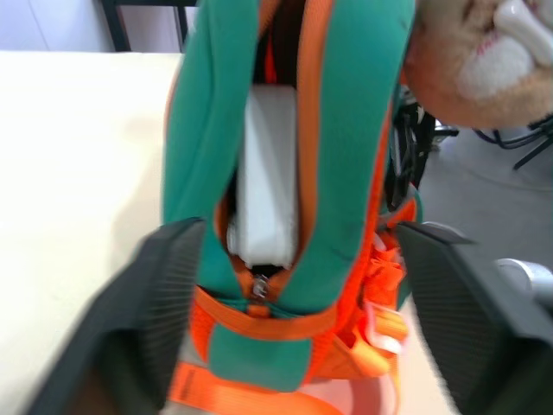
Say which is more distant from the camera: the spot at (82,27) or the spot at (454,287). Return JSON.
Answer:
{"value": "spot at (82,27)"}
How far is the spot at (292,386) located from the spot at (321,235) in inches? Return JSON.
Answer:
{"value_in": 3.4}
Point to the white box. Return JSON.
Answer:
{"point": [269, 172]}
